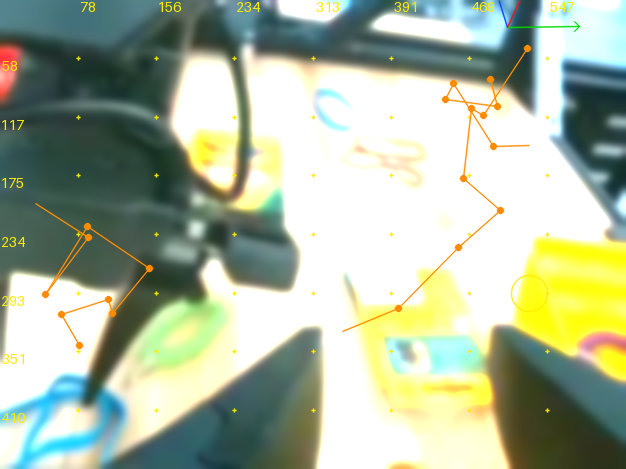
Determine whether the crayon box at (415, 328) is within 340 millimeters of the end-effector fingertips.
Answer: Yes.
